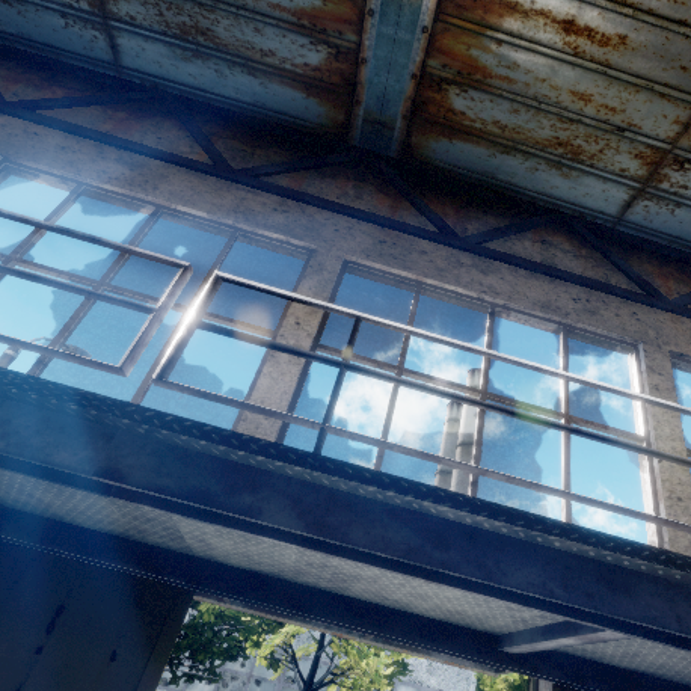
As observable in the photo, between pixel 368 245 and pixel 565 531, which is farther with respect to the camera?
pixel 368 245

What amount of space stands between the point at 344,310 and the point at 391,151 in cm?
552

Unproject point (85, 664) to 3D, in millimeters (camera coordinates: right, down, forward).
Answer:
(-1823, 2269, 3516)

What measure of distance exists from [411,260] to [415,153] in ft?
6.25

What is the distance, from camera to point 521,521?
1.59m

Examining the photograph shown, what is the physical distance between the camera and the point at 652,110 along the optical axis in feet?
18.0

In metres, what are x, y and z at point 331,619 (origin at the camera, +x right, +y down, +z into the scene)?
(-0.08, 1.86, 3.22)

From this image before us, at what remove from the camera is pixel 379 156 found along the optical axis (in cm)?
691

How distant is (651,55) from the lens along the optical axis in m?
5.09

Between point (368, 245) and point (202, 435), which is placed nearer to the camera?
point (202, 435)

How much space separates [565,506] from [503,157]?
15.0 feet

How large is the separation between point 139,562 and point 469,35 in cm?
611

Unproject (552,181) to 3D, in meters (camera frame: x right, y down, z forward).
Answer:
(2.88, -2.24, 6.49)

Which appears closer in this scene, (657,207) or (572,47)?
(572,47)

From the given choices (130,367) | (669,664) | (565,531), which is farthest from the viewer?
(669,664)

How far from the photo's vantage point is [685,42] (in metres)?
4.92

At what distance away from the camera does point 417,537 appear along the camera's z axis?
64.2 inches

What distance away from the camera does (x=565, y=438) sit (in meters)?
4.75

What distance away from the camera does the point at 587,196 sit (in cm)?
650

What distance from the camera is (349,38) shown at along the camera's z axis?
19.4 feet

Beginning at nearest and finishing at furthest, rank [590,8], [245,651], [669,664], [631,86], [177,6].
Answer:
[669,664]
[590,8]
[631,86]
[177,6]
[245,651]

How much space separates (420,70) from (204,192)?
3.01 meters

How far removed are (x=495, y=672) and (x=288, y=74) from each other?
7489mm
